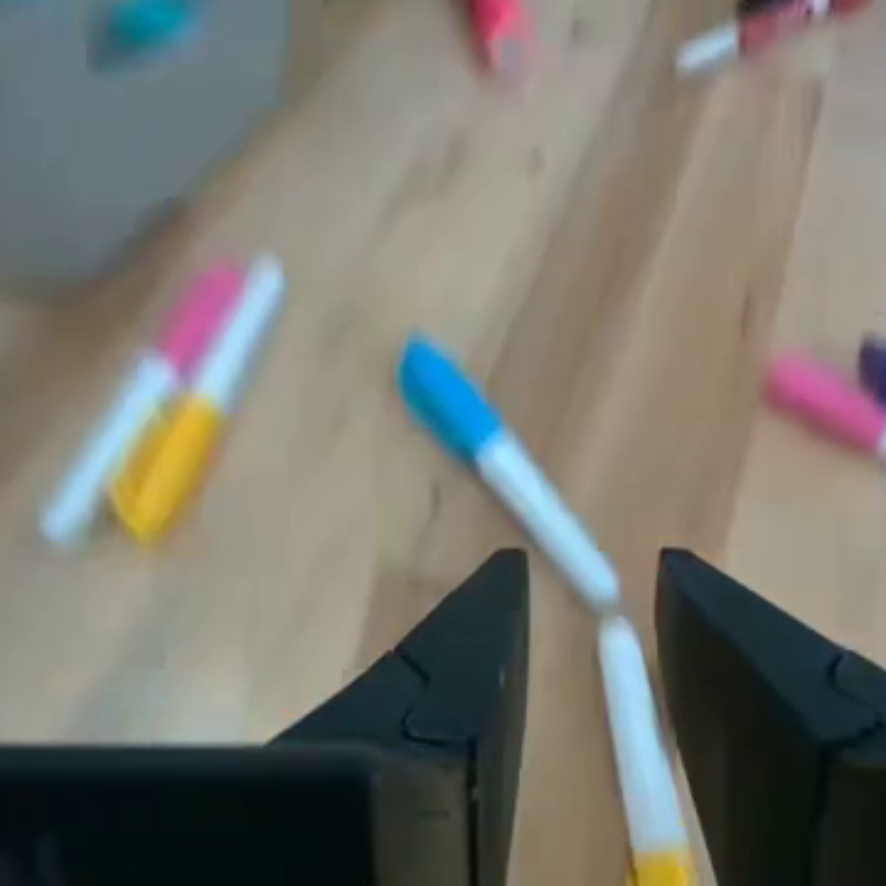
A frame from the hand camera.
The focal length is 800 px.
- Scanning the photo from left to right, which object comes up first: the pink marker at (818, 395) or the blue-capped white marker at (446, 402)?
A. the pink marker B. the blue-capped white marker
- B. the blue-capped white marker
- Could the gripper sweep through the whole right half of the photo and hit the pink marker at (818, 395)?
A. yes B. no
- A. yes
